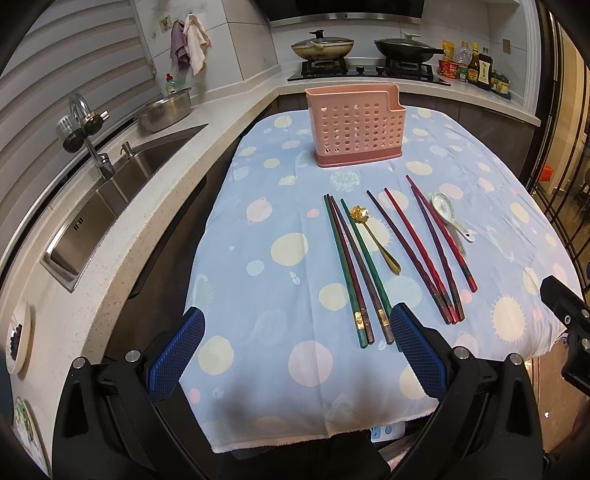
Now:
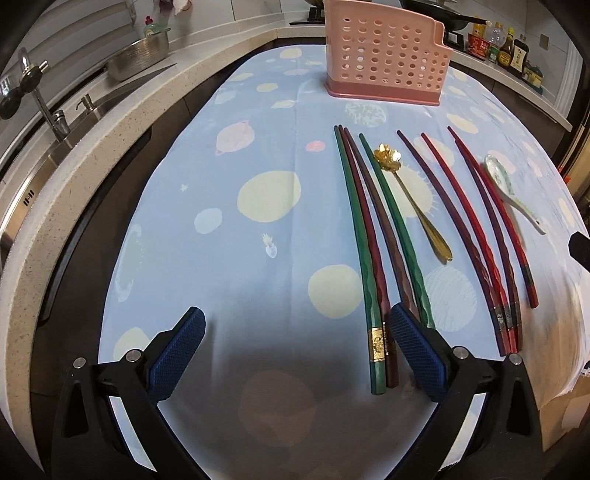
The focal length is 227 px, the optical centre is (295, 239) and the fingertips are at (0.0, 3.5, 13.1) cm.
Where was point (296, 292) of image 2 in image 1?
[313, 300]
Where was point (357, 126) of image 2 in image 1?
[339, 192]
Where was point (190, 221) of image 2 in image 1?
[242, 269]
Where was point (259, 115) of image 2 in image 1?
[271, 191]
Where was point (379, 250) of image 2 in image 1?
[355, 272]
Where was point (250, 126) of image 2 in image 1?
[268, 202]
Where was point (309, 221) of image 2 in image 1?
[315, 259]
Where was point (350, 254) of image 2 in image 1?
[339, 276]
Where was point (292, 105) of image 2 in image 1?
[293, 181]
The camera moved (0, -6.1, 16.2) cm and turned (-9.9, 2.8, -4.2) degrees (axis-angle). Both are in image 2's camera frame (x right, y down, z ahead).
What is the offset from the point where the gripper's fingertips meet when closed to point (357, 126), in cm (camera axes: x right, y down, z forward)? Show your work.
In image 1: (339, 192)
Lens distortion: too large to triangulate
Depth by eye: about 22.1 cm
Right of the camera: about 6.8 cm
Down from the camera: about -12.4 cm
Offset = (right, down, depth) - fingertips = (6.8, -12.4, 22.1) - (0.0, 3.5, 13.1) = (6.8, -15.9, 9.0) cm
Between the fingers? no
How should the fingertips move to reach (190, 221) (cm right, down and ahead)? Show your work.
In image 1: (242, 269)
Lens distortion: too large to triangulate
Depth by eye: about 17.0 cm
Right of the camera: about -8.5 cm
Down from the camera: about -1.4 cm
Offset = (right, down, depth) - fingertips = (-8.5, -1.4, 17.0) - (0.0, 3.5, 13.1) = (-8.5, -4.9, 3.9) cm
Between the fingers? no
